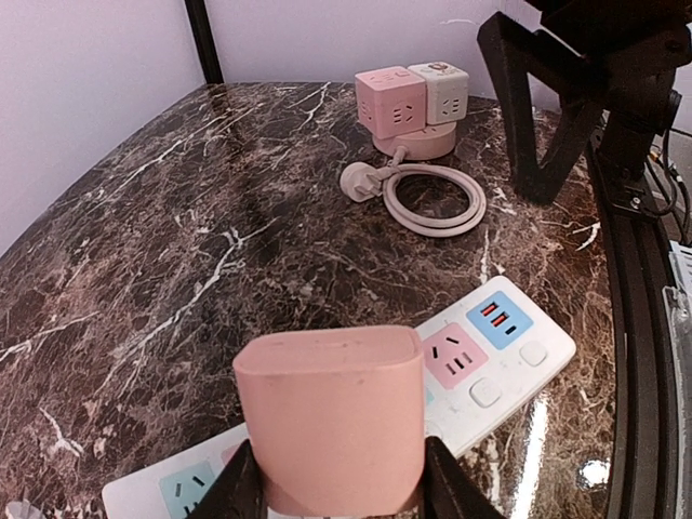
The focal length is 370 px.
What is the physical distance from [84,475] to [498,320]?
0.306 m

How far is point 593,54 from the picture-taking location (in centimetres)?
11.8

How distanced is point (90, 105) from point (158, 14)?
240 mm

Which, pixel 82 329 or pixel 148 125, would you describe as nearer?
pixel 82 329

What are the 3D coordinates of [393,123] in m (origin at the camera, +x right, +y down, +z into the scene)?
(0.059, -0.144, 0.370)

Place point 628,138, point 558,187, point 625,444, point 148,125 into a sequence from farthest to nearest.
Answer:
point 148,125 > point 628,138 > point 625,444 > point 558,187

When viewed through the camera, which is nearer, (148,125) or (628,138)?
(628,138)

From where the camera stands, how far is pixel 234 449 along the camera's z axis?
0.179m

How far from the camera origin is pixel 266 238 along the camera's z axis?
336 millimetres

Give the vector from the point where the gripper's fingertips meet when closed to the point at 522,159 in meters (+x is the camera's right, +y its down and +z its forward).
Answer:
(0.064, -0.090, 0.026)

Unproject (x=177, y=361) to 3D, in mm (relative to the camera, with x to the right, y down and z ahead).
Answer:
(-120, 75, 255)

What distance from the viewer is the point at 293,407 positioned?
0.235 ft

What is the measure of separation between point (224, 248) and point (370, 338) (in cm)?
27.5

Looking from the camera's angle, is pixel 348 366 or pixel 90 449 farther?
pixel 90 449

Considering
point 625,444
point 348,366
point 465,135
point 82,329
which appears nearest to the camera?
point 348,366

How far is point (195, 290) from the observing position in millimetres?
301

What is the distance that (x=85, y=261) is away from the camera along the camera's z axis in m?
0.347

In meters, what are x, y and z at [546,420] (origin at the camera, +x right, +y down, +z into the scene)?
(0.133, 0.101, 0.195)

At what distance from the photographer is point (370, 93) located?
351 mm

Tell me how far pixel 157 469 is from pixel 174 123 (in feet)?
1.821

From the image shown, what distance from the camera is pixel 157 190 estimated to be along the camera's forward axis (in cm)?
41.9

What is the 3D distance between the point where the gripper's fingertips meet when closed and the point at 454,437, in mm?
107

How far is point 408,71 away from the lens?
1.195 ft

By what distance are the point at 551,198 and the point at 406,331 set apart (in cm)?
8.4

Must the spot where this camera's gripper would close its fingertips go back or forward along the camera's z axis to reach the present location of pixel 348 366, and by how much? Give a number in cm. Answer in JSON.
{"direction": "back", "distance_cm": 2.1}

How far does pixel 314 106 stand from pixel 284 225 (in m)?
0.271

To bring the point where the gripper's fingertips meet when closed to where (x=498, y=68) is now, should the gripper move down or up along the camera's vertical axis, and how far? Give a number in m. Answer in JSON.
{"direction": "up", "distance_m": 0.129}
